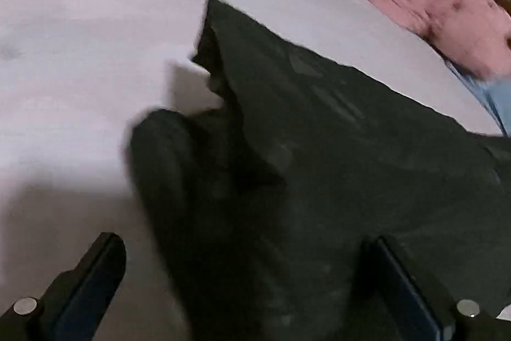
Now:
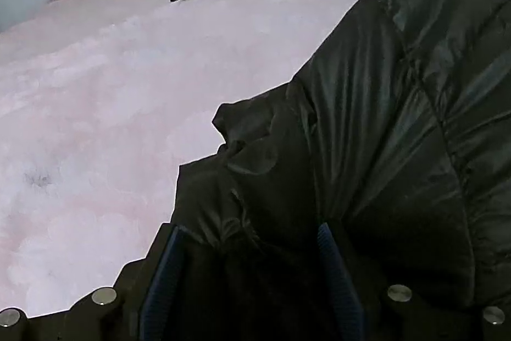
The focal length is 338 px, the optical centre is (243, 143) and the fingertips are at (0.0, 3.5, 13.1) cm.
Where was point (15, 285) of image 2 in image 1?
out of view
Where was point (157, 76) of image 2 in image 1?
out of view
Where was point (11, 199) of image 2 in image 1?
out of view
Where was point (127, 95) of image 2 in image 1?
out of view
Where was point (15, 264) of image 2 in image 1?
out of view
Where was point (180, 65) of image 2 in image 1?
out of view
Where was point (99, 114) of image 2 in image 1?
[69, 2]
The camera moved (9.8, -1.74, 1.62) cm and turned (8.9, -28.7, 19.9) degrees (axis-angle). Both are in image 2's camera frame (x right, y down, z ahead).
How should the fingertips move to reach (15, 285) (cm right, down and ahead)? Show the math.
Match in image 1: out of view, so can't triangulate
Estimated depth: about 14.9 cm
Right of the camera: about -13.1 cm
Down from the camera: about 8.1 cm
Offset = (right, down, depth) - fingertips = (-13.1, 8.1, 14.9) - (0.0, 3.5, 13.1) = (-13.1, 4.6, 1.8) cm
If I closed now, would that point be between the fingertips? no
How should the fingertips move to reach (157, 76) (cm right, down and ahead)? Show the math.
Match in image 1: out of view, so can't triangulate
Estimated depth: about 32.4 cm
Right of the camera: about -8.5 cm
Down from the camera: about -6.7 cm
Offset = (right, down, depth) - fingertips = (-8.5, -6.7, 32.4) - (0.0, 3.5, 13.1) = (-8.5, -10.2, 19.3) cm
If I closed now, would that point be between the fingertips? no
